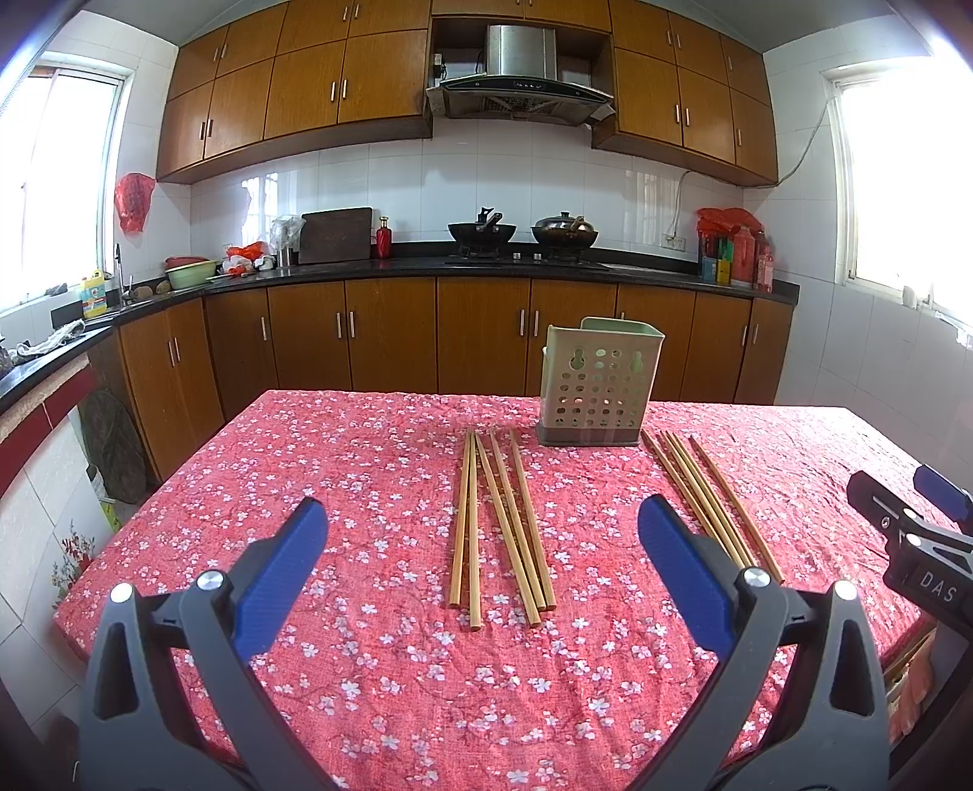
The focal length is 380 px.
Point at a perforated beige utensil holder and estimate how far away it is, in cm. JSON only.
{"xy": [599, 369], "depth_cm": 40.2}
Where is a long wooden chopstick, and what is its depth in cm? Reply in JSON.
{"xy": [502, 465], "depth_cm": 39.2}
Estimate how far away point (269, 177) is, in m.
1.675
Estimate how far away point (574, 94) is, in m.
1.244
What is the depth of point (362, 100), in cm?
126.0
